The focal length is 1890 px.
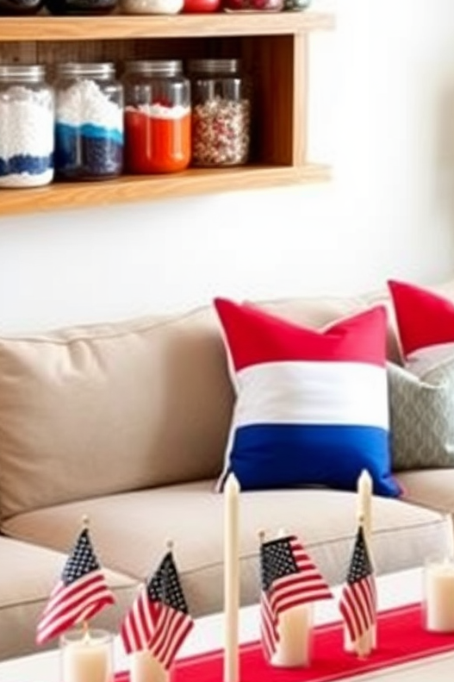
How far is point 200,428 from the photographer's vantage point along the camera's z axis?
4203 millimetres

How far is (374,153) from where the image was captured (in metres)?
4.99

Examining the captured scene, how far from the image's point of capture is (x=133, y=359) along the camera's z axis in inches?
163

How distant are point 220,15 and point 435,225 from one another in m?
1.13

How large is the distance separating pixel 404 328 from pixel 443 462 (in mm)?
399

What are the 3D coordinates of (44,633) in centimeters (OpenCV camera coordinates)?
(-27, 43, 278)

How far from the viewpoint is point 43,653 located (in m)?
2.92

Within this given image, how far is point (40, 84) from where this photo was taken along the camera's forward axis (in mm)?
4120

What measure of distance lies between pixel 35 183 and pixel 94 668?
1.74 m

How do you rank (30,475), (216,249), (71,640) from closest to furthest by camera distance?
(71,640) < (30,475) < (216,249)

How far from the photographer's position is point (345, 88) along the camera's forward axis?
4.89 m

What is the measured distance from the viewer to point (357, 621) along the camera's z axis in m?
2.83

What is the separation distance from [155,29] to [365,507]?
1637 millimetres

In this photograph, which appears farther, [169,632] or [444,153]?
[444,153]

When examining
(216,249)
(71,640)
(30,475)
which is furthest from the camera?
(216,249)

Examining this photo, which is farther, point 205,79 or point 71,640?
point 205,79

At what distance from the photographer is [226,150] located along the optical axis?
14.7 ft

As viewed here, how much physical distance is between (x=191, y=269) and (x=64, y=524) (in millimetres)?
1018

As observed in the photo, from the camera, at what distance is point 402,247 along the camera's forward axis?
16.7 ft

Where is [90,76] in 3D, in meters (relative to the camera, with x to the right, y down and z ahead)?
(-0.30, -0.59, 4.21)

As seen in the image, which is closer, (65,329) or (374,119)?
(65,329)

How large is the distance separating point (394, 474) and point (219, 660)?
1.48 meters

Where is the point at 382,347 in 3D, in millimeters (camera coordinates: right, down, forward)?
(352, 14, 4276)
